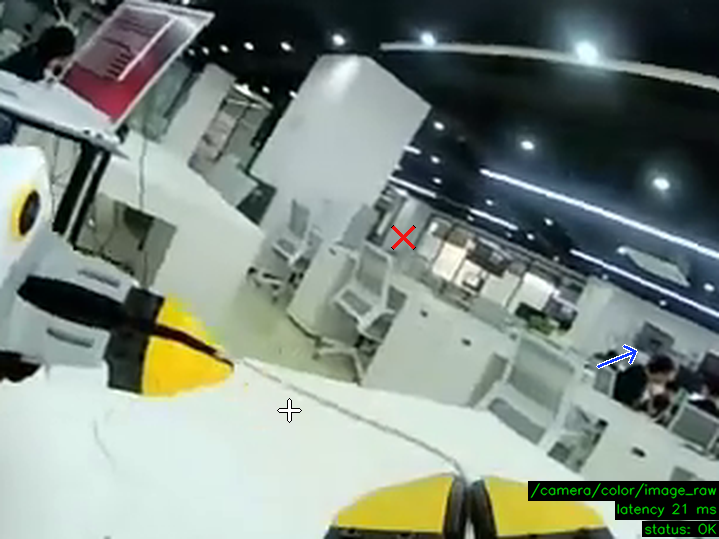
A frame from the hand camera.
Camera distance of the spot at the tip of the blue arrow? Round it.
4.3 m

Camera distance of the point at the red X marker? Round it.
5.2 m

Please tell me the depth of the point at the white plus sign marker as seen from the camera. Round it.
0.6 m

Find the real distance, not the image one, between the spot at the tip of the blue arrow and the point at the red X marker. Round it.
2.7 m

